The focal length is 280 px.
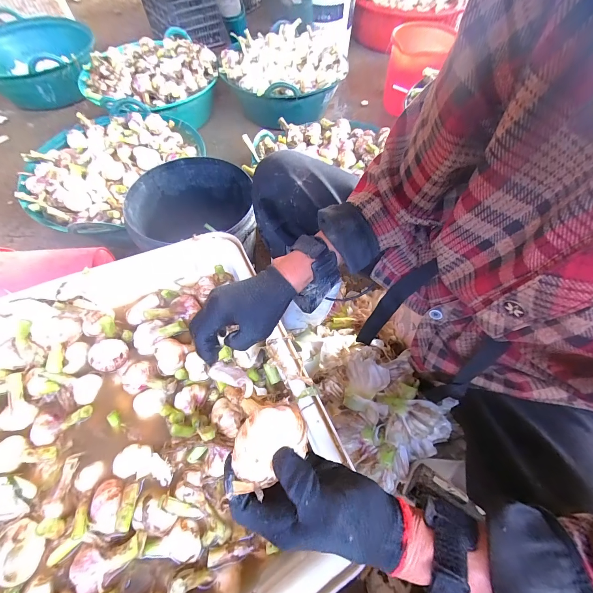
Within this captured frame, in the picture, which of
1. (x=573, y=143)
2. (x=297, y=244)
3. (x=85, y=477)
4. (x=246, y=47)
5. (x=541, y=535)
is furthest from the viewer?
(x=246, y=47)

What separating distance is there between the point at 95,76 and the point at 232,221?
0.929 metres

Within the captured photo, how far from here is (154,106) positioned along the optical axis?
101.7 centimetres

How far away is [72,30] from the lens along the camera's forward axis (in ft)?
4.369

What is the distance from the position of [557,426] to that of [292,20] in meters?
1.778

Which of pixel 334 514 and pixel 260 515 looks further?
pixel 260 515

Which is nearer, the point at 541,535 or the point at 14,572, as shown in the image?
the point at 541,535

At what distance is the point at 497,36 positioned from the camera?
0.554ft

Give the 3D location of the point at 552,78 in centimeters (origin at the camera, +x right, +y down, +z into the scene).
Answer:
(13.6, -11.6, 14.7)

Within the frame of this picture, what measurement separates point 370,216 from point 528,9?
0.192m

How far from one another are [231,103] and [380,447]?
135.7 centimetres

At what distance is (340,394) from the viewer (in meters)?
0.498

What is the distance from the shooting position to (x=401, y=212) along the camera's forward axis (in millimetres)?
301

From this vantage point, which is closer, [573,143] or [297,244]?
[573,143]

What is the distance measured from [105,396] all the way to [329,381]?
37.0 cm

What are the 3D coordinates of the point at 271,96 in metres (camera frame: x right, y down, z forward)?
(-0.094, -0.764, 1.058)

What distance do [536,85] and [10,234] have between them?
139.6 cm

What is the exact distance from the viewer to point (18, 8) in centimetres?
138.0

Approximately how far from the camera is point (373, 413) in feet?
1.502

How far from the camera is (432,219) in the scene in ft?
1.000

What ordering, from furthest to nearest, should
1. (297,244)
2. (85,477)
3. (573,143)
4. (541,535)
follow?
(85,477) → (297,244) → (541,535) → (573,143)

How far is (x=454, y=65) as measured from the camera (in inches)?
7.36

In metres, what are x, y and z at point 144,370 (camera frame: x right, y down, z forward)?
(-0.241, 0.118, 0.438)
